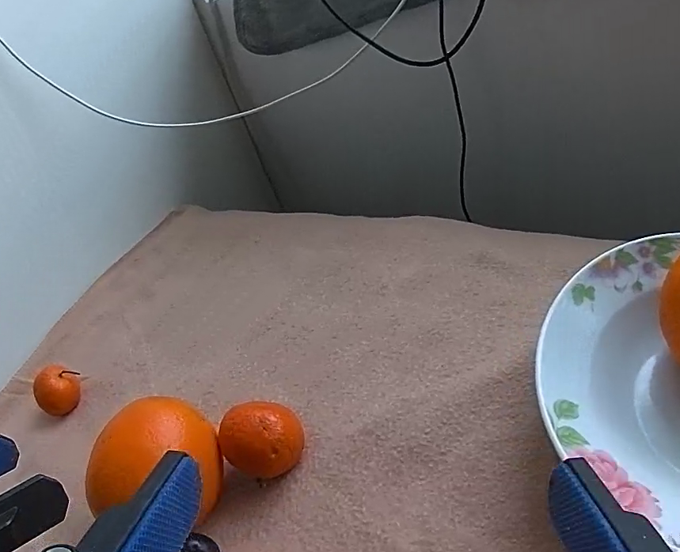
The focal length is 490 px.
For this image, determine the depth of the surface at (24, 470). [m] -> 0.271
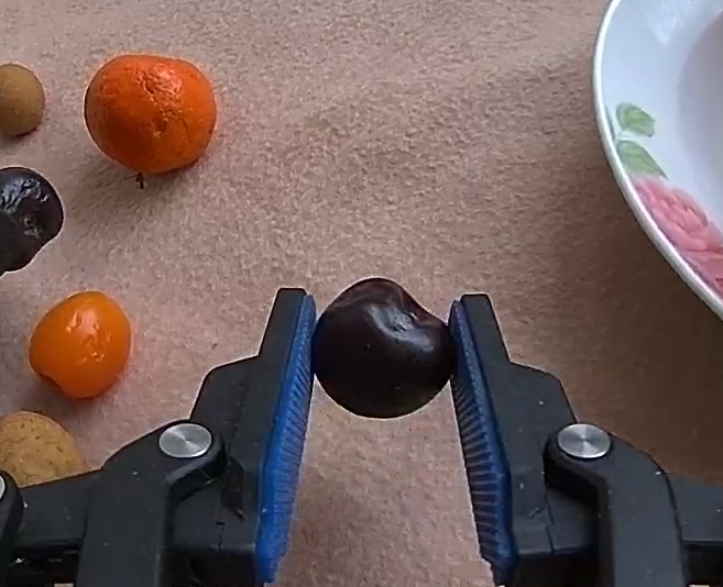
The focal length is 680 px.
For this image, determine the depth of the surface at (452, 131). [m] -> 0.192
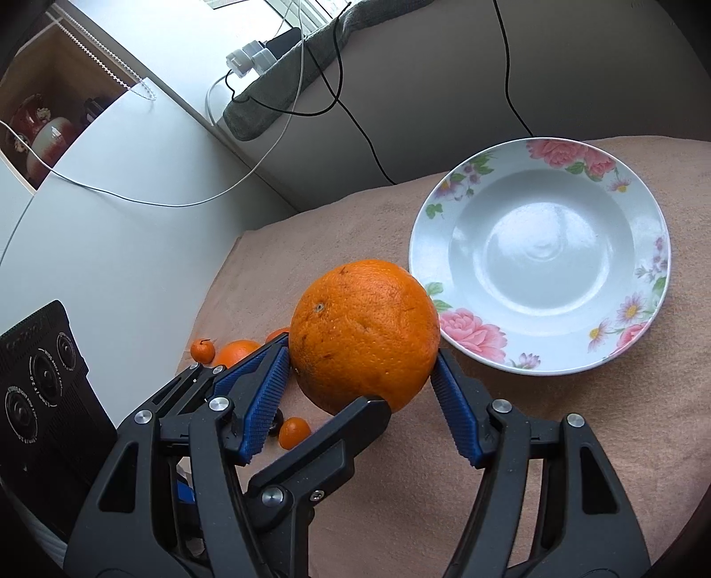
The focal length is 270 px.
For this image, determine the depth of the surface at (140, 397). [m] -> 0.302
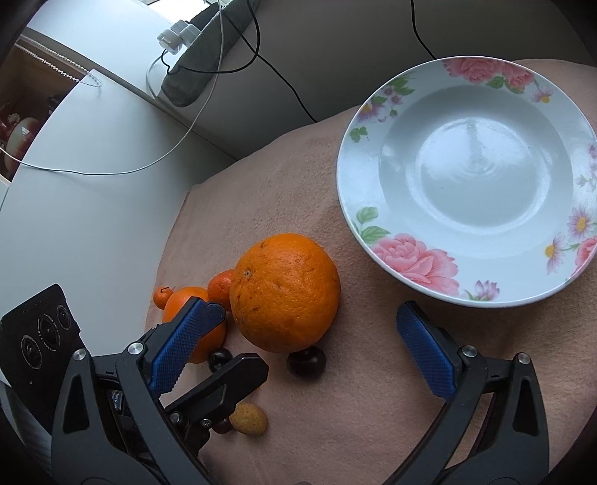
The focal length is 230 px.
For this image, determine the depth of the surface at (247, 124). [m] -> 0.428
